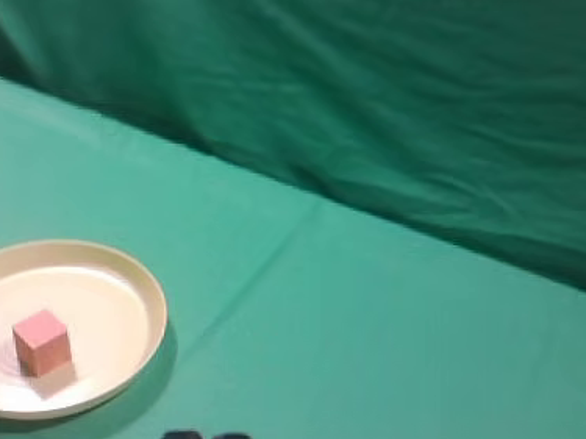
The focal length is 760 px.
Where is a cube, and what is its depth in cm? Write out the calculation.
Position in the image: (41, 341)
Endpoints: (30, 318), (55, 368)
Size in the image = sqrt((55 - 30)^2 + (368 - 318)^2) = 56 px
Physical size: about 4.1 cm
Depth = focal length * physical size / size in the image = 760 * 4.1 / 56 = 55.6 cm
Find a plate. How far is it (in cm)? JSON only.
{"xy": [100, 292], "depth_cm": 62.9}
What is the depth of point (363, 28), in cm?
65.7
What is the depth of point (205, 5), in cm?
73.5
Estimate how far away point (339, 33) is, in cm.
67.2
